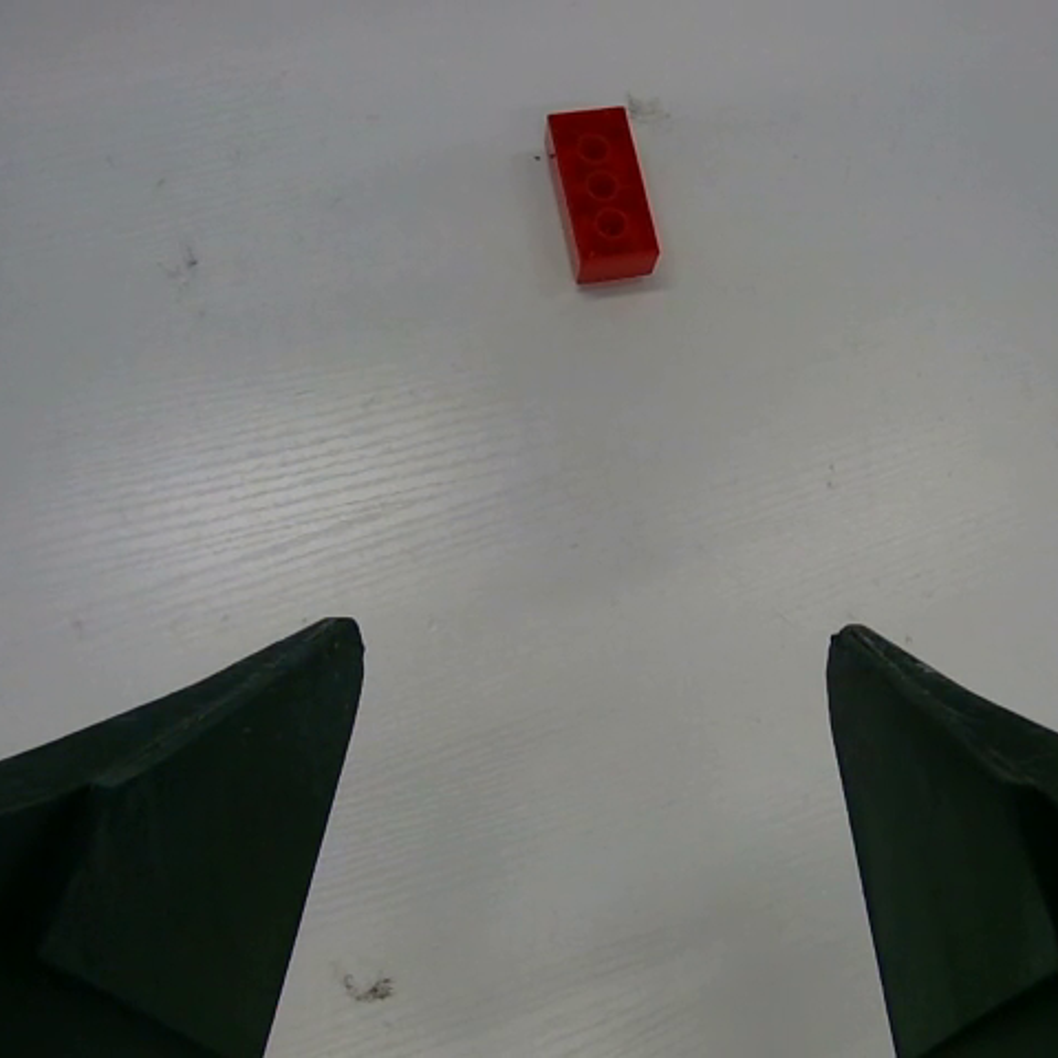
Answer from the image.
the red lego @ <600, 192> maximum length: 2.6 inches.
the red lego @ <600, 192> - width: 1.4 inches.
